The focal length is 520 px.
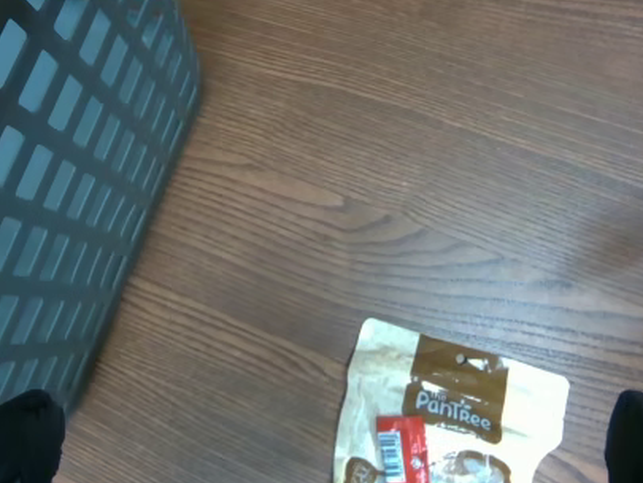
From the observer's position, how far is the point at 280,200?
42.4 cm

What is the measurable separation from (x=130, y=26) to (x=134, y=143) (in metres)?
0.07

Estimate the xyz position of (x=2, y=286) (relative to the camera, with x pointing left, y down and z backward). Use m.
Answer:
(0.151, 0.021, -0.244)

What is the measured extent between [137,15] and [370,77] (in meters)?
0.21

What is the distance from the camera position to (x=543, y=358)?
0.38m

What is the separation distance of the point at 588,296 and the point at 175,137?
0.34 metres

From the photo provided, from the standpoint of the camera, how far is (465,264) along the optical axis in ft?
1.32

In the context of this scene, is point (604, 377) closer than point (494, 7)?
Yes

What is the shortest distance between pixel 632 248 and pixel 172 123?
36.3 cm

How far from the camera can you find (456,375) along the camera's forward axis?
381 millimetres

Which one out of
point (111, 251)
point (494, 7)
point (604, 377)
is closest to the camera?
point (111, 251)

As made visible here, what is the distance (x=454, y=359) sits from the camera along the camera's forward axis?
38.5 cm

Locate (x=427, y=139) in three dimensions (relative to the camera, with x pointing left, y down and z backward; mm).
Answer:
(-87, -84, -422)

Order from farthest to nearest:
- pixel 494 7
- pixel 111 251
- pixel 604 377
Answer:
pixel 494 7, pixel 604 377, pixel 111 251

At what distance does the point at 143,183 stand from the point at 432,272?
0.738 ft

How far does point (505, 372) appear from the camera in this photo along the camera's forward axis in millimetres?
381

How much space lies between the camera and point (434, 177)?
416mm

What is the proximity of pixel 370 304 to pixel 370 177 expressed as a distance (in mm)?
103

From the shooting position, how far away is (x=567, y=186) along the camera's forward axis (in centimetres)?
40.6

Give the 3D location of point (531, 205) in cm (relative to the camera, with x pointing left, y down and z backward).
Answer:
(-16.6, -2.8, -40.6)

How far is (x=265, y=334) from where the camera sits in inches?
15.93

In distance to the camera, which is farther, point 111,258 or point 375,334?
point 375,334
